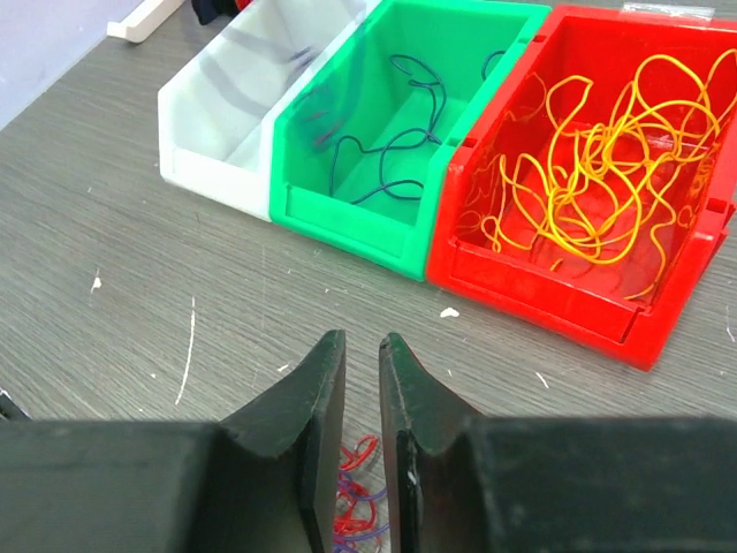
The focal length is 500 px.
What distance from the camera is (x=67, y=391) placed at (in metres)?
0.342

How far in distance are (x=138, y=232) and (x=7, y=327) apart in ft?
0.415

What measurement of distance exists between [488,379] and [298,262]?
0.506 feet

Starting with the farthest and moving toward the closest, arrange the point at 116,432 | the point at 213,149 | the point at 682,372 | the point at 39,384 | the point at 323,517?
the point at 213,149, the point at 39,384, the point at 682,372, the point at 323,517, the point at 116,432

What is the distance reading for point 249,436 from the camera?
0.238ft

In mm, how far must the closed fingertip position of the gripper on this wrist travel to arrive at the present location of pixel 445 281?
131

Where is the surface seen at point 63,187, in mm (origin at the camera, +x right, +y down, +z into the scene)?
(-295, -86, 481)

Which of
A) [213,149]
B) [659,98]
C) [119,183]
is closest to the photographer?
[659,98]

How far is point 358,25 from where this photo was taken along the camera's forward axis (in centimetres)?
34.5

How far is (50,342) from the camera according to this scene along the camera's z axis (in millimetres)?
373

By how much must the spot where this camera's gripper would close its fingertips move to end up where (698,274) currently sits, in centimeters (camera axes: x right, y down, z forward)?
(13.8, -2.1, 5.3)

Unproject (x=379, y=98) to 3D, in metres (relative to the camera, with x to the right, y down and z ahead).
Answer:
(0.008, -0.134, 0.375)

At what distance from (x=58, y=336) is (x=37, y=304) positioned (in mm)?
48

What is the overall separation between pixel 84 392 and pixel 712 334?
383mm

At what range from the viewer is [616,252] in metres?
0.284

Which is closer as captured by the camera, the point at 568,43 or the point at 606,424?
the point at 606,424

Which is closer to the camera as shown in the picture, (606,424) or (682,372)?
(606,424)

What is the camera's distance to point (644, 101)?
289 mm

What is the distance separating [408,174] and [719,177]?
0.197 m

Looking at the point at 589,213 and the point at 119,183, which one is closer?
the point at 589,213

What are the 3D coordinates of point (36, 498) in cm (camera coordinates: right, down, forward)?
(-2.1, 1.4, 3.1)

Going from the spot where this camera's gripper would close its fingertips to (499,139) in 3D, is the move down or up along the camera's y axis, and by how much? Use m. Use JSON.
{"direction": "up", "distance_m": 0.094}

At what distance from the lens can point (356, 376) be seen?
291 mm

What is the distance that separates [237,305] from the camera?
34.3cm

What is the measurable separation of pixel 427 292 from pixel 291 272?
98 millimetres

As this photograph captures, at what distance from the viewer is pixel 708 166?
0.227m

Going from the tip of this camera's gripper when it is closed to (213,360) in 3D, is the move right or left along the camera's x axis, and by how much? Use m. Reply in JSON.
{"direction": "left", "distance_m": 0.098}
